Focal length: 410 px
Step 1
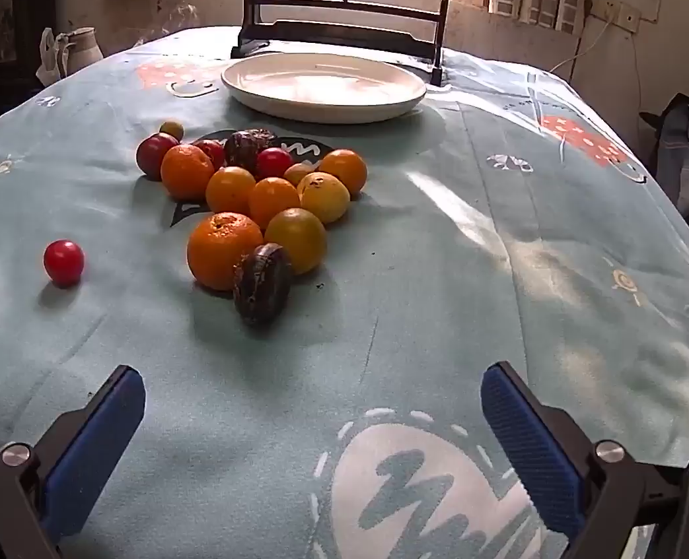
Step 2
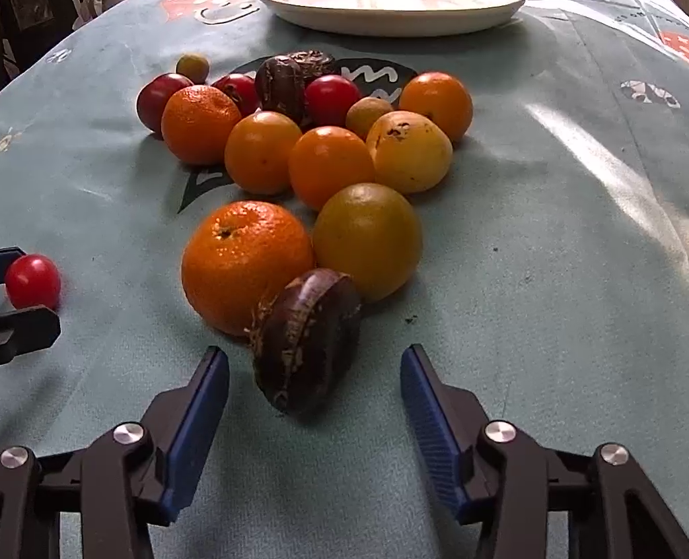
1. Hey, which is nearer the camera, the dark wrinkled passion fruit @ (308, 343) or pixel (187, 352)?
dark wrinkled passion fruit @ (308, 343)
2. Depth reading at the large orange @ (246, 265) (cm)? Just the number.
11.8
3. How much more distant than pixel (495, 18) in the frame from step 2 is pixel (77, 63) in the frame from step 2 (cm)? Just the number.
8.2
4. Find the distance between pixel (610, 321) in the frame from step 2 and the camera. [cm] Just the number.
12.6
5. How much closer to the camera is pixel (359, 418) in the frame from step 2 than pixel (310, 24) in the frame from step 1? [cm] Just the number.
49.7
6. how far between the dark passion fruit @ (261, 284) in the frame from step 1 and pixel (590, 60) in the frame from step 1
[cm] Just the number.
136.5
